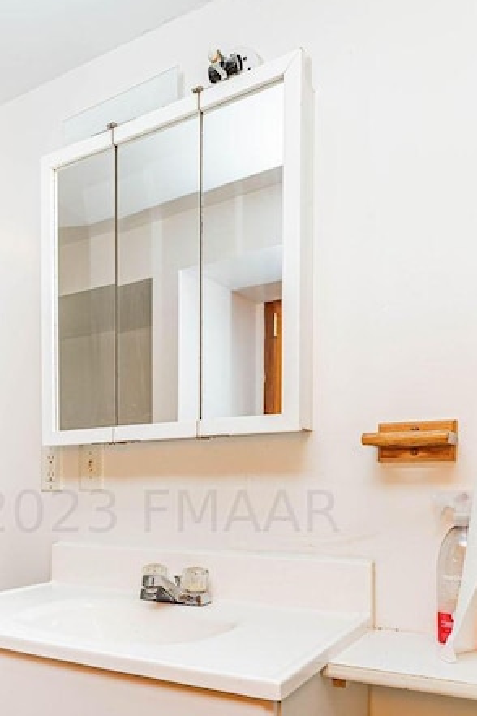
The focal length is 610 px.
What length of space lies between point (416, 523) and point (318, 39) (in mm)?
966

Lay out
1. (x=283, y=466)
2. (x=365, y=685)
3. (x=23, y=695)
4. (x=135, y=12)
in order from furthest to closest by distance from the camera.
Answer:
(x=135, y=12)
(x=283, y=466)
(x=365, y=685)
(x=23, y=695)

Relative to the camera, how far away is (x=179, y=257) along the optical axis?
56.9 inches

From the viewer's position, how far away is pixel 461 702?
1.04 metres

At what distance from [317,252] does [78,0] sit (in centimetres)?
77

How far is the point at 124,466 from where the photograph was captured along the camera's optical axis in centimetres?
145

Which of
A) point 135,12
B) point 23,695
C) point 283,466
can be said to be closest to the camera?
point 23,695

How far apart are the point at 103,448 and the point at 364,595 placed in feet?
2.32

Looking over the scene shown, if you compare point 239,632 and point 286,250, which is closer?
point 239,632

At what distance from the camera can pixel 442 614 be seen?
1014 mm

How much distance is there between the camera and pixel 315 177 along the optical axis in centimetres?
137

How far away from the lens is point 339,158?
4.45 feet

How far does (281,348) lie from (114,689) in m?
0.73

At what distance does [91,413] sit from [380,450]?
0.67 metres

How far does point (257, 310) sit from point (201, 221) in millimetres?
248

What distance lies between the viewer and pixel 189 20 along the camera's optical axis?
159cm

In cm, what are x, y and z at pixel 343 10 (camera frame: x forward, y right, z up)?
(143, 18, 63)

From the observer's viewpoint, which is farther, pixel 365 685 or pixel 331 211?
pixel 331 211

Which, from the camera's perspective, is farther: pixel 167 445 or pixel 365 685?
pixel 167 445

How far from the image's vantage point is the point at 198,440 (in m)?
1.37

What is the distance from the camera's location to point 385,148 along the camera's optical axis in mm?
1323

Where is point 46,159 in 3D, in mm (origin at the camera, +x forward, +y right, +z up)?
(1609, -488, 466)

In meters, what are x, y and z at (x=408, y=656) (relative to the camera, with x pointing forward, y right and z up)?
(0.91, 0.26, -0.46)
